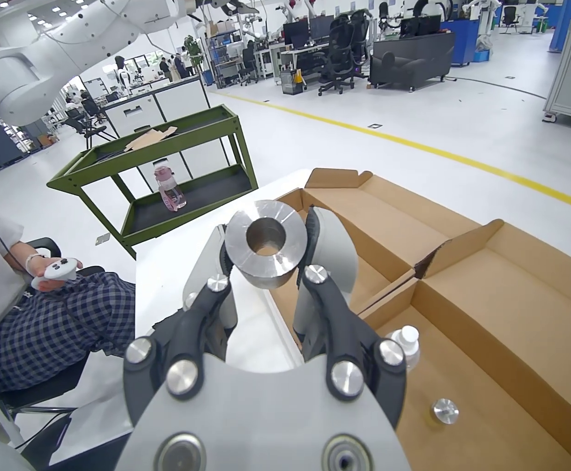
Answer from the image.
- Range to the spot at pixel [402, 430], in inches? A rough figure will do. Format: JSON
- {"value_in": 11}
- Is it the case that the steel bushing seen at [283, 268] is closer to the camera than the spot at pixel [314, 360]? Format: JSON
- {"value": false}
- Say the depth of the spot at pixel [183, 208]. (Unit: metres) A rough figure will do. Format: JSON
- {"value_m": 1.09}
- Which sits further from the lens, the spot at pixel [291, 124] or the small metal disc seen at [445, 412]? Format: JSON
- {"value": "spot at pixel [291, 124]"}
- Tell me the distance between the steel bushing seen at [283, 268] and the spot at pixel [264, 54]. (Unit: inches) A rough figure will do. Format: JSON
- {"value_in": 259}
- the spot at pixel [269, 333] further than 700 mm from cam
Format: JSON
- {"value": false}
